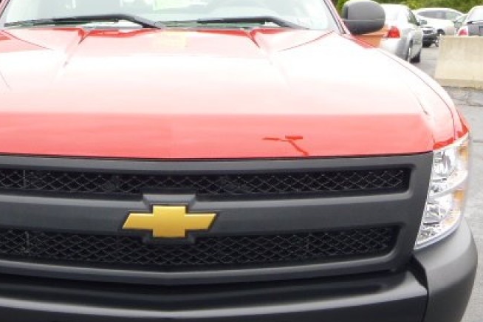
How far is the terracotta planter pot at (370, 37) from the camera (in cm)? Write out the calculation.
Edge pixels: (357, 39), (388, 29)
Actual size ≈ 30.0 cm
Size in the image = √((388 - 357)² + (39 - 29)²) = 33 px
Focal length ≈ 580 px
Depth = focal length · actual size / size in the image = 580 · 30.0 / 33 = 527.3 cm
